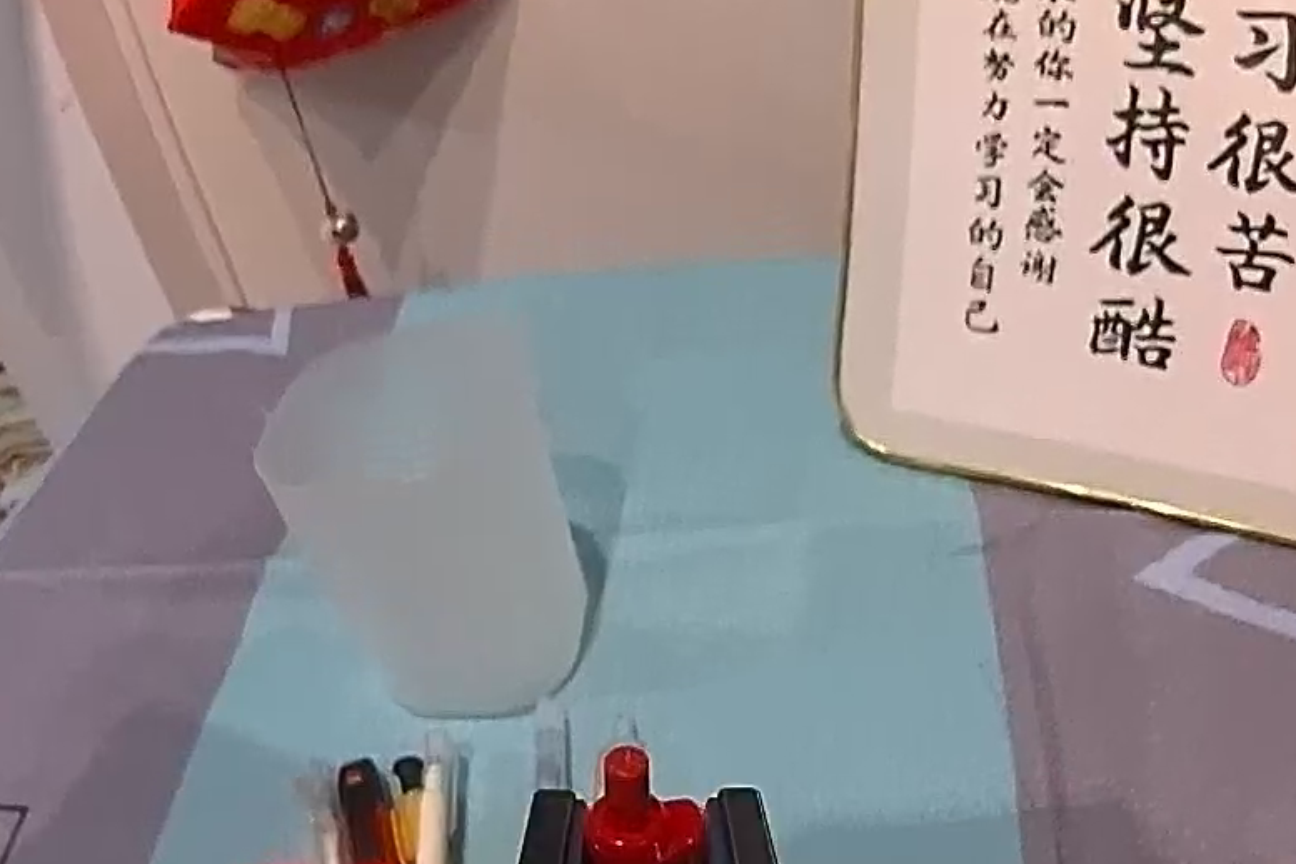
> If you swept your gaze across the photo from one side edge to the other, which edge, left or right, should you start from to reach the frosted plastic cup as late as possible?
right
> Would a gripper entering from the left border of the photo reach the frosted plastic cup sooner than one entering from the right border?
yes
